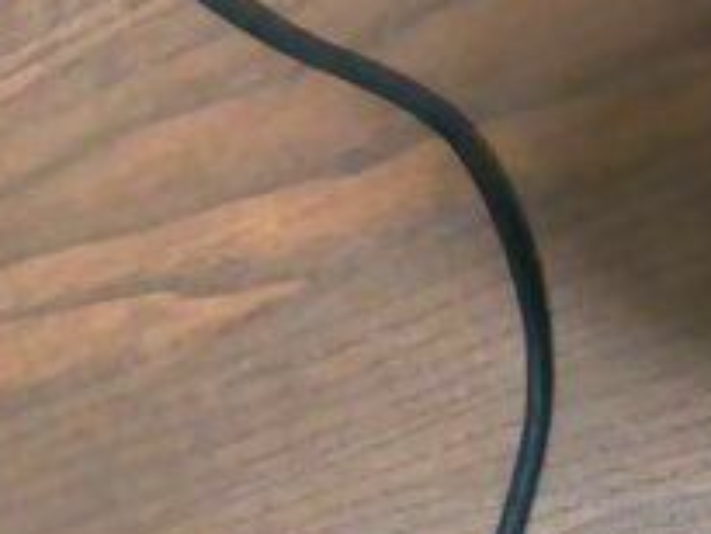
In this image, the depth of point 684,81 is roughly 0.209 m.
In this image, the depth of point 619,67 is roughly 0.215 m.
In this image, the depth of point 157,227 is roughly 0.258 m.
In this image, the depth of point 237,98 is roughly 0.255 m.
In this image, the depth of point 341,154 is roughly 0.240 m.
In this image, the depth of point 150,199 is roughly 0.261 m.
